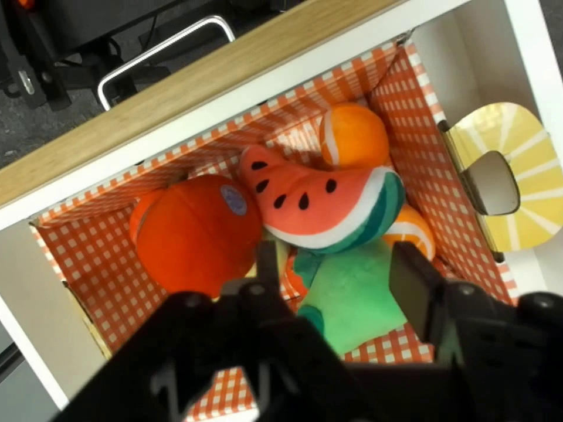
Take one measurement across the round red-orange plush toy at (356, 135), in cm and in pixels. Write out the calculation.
Real span ≈ 4.3 cm
Edges: (319, 137), (386, 134)
Apparent span = sqrt((386 - 319)^2 + (137 - 134)^2) = 67 px
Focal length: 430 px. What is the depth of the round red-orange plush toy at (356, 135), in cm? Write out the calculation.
Depth = focal length * real span / apparent span = 430 * 4.3 / 67 = 27.6 cm
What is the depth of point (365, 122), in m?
0.278
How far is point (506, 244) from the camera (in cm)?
22.8
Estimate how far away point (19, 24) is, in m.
0.296
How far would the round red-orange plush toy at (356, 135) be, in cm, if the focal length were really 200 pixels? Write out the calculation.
Depth = focal length * real span / apparent span = 200 * 4.3 / 67 = 12.8 cm
